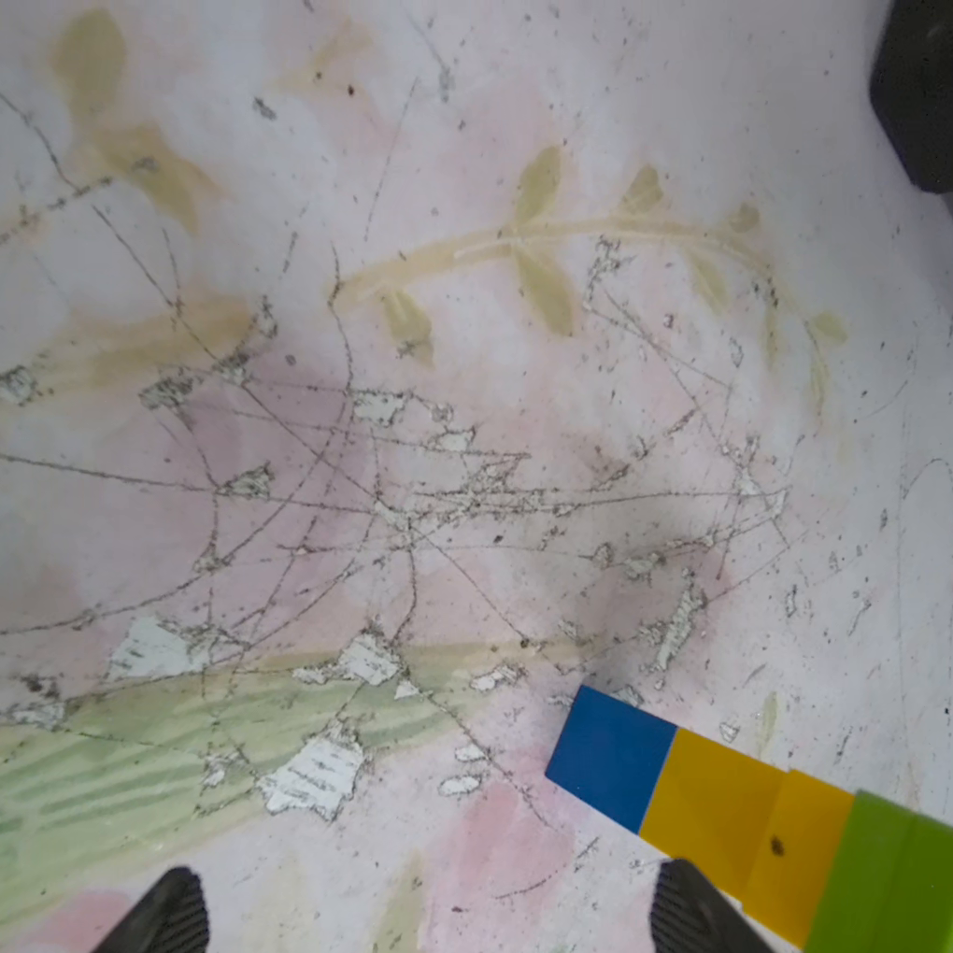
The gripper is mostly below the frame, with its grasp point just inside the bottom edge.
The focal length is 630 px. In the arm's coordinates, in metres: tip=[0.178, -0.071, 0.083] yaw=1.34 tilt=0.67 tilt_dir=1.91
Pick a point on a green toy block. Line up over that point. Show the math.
Green toy block: pixel (919, 897)
Spot straight below the gripper: (266, 731)
Offset right in the image ≈ 0.073 m
Offset up in the image ≈ -0.006 m
Image right, in the arm's axes = (cos(yaw), sin(yaw)) = (cos(1.34), sin(1.34)) = (0.229, 0.973)
Image up, in the arm's axes = (-sin(yaw), cos(yaw)) = (-0.973, 0.229)
Move = offset right * image right + offset up * image up = 0.073 * (0.229, 0.973) + (-0.006) * (-0.973, 0.229) = (0.023, 0.070) m
New position = tip + move = (0.178, -0.071) + (0.023, 0.070) = (0.201, -0.001) m
Length of the move = sqrt(0.023^2 + 0.070^2) = 0.074 m
Already lined up (within 0.02 m)? 0.074 >= 0.02, so no
